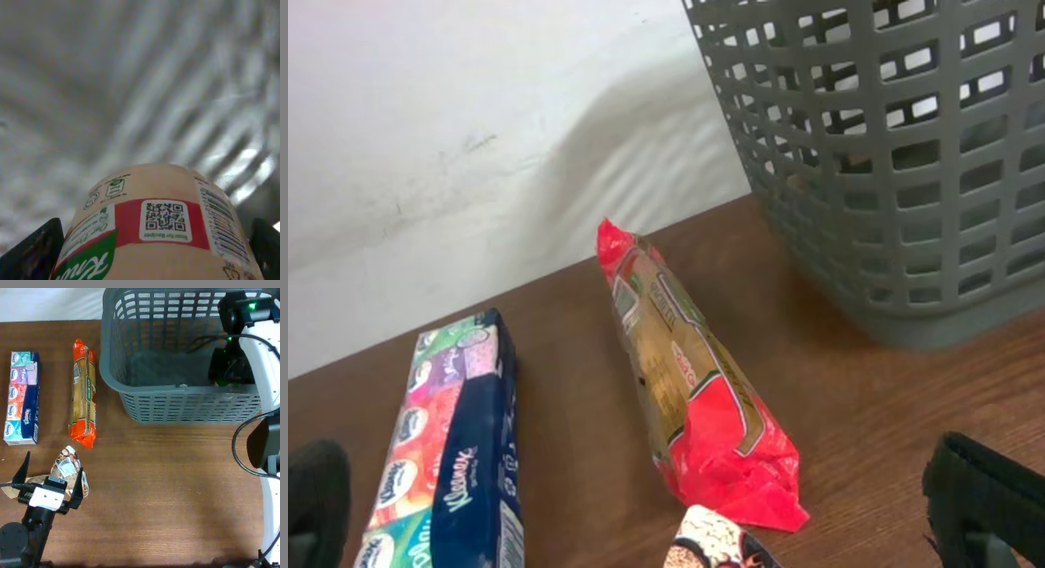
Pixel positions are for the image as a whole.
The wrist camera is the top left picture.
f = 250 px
Length of the straight line joining the beige jar @ [155, 225] and the surface at [246, 106]?
(a) 225 mm
(b) 62 mm
(c) 118 mm
(d) 32 mm
(c)
How far from the camera would you say the surface at [89, 82] is?
(a) 149 mm
(b) 235 mm
(a)
Let me know the depth of the beige jar @ [155, 225].
(a) 63 mm
(b) 36 mm
(c) 108 mm
(a)
Camera distance of the surface at [85, 149]?
(a) 167 mm
(b) 651 mm
(c) 330 mm
(a)
Looking from the camera, how much further away is the surface at [246, 106] than the surface at [196, 189]?
(a) 159 mm
(b) 74 mm
(b)
Would the surface at [26, 248] be farther from the viewpoint than the surface at [88, 118]?
(a) Yes
(b) No
(b)
What depth would a depth sensor at the camera report for the surface at [221, 167]?
(a) 99 mm
(b) 172 mm
(b)
